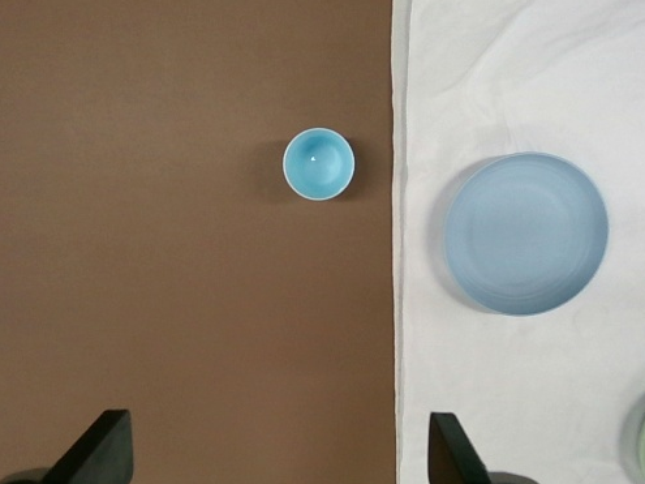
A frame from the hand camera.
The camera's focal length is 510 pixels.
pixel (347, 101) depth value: 612 millimetres
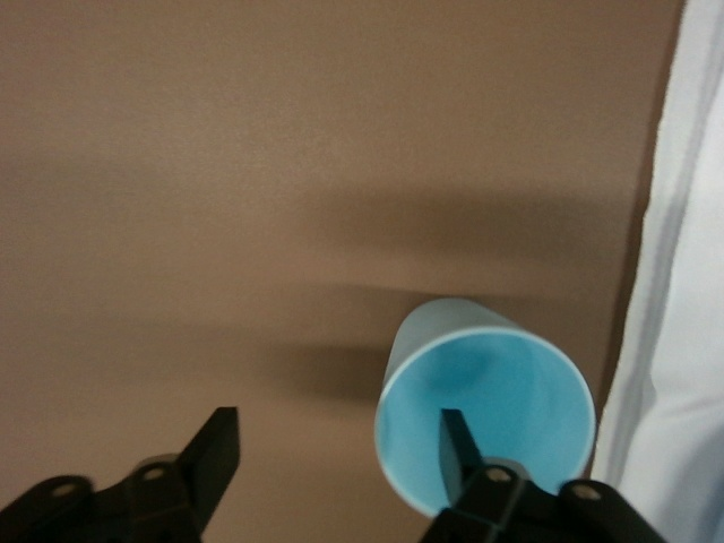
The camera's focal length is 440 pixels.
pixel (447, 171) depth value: 213 millimetres
